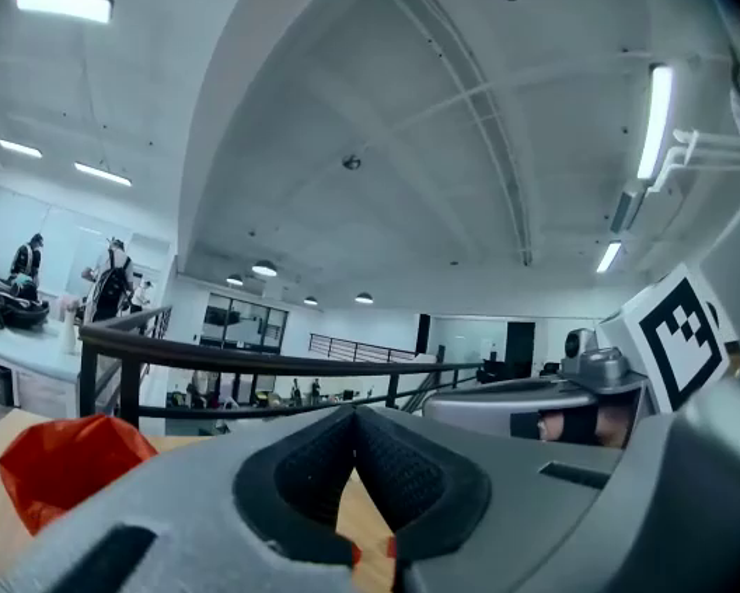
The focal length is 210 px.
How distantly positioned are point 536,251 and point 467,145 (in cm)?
337.8

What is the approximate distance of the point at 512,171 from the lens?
2344mm

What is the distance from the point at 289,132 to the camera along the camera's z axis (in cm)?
221.7

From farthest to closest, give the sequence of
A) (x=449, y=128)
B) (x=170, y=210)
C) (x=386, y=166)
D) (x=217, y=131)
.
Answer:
(x=170, y=210)
(x=386, y=166)
(x=449, y=128)
(x=217, y=131)

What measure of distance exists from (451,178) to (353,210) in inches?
69.94

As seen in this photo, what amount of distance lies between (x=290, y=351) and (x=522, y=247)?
7.171m

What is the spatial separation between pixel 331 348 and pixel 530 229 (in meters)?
6.092

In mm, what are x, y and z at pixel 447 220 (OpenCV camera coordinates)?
(1479, -1429, 3805)

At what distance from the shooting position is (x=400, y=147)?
244.6cm

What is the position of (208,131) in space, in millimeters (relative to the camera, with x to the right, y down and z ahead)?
(-956, -1026, 878)

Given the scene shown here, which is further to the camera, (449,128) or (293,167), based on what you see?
(293,167)

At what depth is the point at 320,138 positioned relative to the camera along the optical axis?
232.5 cm

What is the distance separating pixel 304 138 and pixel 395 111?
119.5cm

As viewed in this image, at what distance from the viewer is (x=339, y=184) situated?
10.255ft

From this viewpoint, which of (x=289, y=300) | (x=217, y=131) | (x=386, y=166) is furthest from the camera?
(x=289, y=300)

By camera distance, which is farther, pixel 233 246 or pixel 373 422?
pixel 233 246

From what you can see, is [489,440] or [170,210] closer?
[489,440]

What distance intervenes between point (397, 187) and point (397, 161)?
0.497 m

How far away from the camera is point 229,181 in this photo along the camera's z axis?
294.8cm

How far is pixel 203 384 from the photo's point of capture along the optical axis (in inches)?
213.76

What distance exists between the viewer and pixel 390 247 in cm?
488.5

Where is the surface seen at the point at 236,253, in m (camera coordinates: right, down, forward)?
(-3.805, -1.276, 5.312)

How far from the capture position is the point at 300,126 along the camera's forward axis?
2.157 m
